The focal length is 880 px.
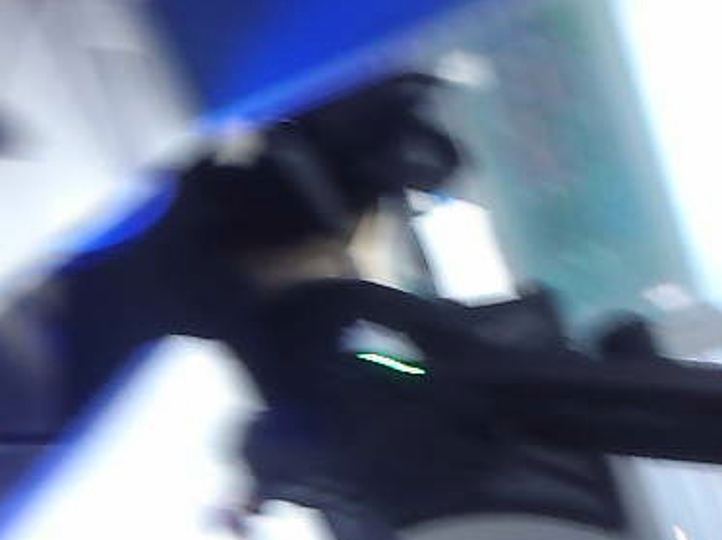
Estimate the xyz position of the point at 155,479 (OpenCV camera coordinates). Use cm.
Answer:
(-10.4, 10.6, 44.2)

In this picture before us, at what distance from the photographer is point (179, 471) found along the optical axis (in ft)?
1.52

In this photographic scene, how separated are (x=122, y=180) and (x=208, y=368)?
120 mm

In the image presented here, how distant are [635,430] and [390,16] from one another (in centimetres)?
30.8

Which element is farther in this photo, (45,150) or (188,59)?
(188,59)

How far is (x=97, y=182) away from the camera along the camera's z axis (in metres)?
0.48

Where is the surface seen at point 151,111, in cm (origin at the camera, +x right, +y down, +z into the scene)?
(-12.9, -9.7, 55.8)

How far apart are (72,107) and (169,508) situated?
21.4cm

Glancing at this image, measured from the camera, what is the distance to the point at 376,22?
0.59 meters

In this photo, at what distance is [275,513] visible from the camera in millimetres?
544

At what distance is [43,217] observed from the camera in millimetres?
427

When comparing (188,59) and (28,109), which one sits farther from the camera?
(188,59)

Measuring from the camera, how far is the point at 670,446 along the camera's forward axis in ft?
1.60

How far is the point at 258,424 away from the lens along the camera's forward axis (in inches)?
19.16

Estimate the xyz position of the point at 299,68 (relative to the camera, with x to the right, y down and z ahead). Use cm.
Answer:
(-4.1, -13.5, 60.7)

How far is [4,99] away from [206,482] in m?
0.22

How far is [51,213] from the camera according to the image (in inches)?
17.07

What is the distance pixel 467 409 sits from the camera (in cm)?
45.0

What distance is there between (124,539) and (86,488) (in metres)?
0.03

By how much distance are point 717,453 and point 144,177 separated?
1.209 ft
